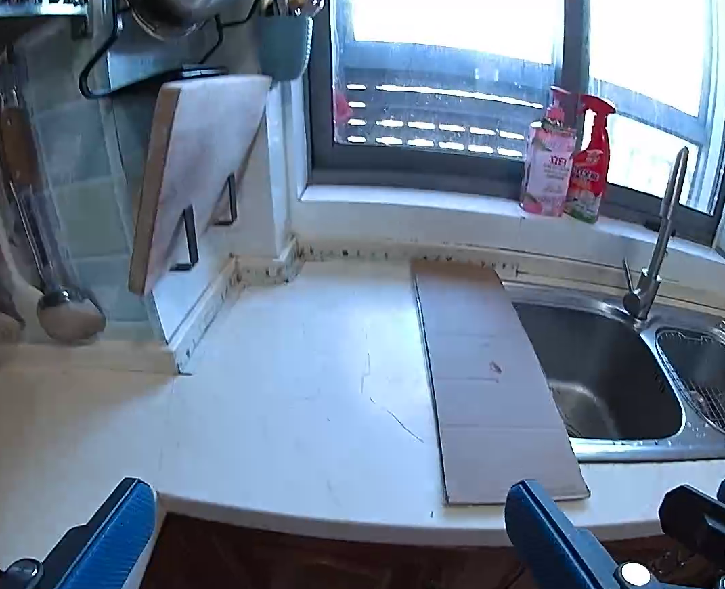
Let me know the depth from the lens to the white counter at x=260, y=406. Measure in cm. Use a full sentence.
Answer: Along the camera's viewing axis, the white counter at x=260, y=406 is 46.9 cm out.
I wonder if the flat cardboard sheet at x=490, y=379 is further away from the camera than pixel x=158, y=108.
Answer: yes
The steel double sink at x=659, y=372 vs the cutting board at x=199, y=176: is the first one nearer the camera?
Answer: no
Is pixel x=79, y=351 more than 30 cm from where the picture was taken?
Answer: yes
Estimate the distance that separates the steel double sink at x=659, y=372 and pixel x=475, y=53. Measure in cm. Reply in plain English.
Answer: Straight-line distance, the steel double sink at x=659, y=372 to pixel x=475, y=53: 71.1 cm.
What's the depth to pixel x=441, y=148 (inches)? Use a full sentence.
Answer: Looking through the camera, pixel x=441, y=148 is about 34.1 in away.
